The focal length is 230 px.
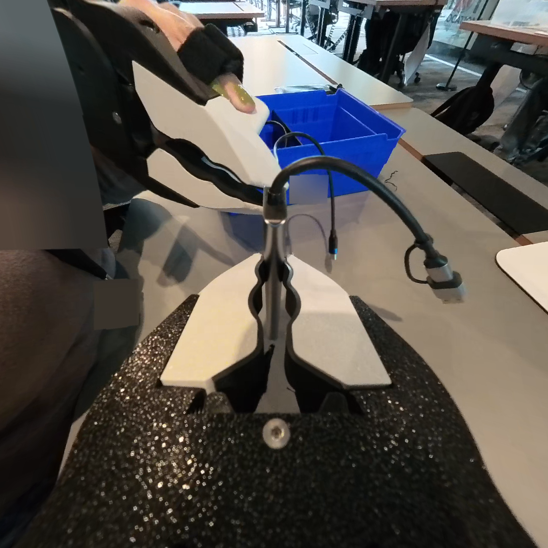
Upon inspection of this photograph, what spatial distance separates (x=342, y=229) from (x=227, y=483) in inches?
13.97

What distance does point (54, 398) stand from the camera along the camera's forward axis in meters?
0.194

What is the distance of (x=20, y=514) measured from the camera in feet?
0.699

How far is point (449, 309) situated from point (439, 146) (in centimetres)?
45.9

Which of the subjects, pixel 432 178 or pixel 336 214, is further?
pixel 432 178

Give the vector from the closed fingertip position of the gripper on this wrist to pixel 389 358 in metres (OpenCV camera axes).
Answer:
(0.035, 0.035, -0.073)

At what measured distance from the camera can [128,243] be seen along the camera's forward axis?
1.110 ft

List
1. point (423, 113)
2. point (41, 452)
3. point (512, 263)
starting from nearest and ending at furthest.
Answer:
point (41, 452)
point (512, 263)
point (423, 113)

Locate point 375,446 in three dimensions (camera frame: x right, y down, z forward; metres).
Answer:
(0.021, 0.036, 0.048)

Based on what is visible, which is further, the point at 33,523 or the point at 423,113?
the point at 423,113

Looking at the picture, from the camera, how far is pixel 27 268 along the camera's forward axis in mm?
177

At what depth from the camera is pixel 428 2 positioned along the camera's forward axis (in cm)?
220.9

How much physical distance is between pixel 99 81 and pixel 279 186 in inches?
4.61

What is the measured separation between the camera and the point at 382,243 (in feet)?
1.122

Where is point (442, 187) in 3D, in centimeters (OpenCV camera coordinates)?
(31.6, -16.2, 43.1)

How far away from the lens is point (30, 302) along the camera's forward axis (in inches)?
6.75

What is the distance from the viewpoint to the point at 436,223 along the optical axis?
0.369 m

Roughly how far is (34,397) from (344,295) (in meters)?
0.247

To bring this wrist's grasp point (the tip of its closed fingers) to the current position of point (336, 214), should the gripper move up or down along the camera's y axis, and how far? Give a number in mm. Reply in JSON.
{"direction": "up", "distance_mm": 89}

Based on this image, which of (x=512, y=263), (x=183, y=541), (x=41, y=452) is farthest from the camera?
(x=512, y=263)

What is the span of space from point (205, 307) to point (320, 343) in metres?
0.045

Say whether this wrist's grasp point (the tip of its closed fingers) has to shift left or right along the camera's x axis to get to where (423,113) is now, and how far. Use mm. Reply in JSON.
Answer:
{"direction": "right", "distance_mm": 426}

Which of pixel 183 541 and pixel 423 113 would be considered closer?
pixel 183 541

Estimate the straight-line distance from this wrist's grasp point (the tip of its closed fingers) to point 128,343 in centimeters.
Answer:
20.6

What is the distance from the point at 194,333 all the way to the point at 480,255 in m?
0.409

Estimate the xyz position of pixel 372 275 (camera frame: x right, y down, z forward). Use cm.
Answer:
(13.1, 0.2, 30.6)

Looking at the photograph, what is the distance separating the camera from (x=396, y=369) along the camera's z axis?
0.067 m
